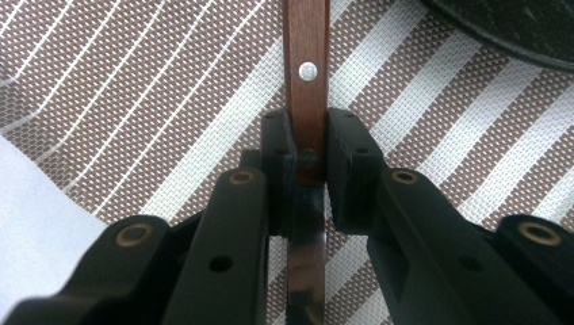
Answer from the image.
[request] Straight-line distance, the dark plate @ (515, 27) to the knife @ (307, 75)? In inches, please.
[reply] 2.3 inches
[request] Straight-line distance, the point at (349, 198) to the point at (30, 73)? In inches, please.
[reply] 4.5 inches
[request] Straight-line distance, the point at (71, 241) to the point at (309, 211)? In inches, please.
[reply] 3.6 inches
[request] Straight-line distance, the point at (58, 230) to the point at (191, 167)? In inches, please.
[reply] 2.3 inches
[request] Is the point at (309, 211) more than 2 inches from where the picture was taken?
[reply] yes
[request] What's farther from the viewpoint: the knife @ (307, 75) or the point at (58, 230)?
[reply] the point at (58, 230)
